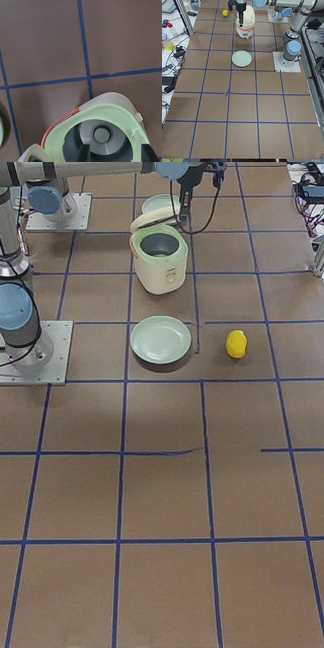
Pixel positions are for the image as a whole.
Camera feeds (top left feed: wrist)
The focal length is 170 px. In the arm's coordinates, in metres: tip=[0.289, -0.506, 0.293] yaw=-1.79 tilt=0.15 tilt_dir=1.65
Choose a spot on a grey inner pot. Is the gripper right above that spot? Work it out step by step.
Grey inner pot: pixel (101, 134)
Going straight down, the gripper lands at: (121, 115)
Error right in the image ≈ -0.051 m
Error up in the image ≈ -0.083 m
Image right, in the arm's axes = (cos(yaw), sin(yaw)) = (cos(-1.79), sin(-1.79)) = (-0.217, -0.976)
Image up, in the arm's axes = (-sin(yaw), cos(yaw)) = (0.976, -0.217)
Move = error right × image right + error up × image up = -0.051 × (-0.217, -0.976) + (-0.083) × (0.976, -0.217) = (-0.070, 0.068) m
New position = tip + move = (0.289, -0.506) + (-0.070, 0.068) = (0.219, -0.438) m
Length of the move = √((-0.070)² + 0.068²) = 0.098 m
Lined up (within 0.02 m)? 0.098 ≥ 0.02, so no
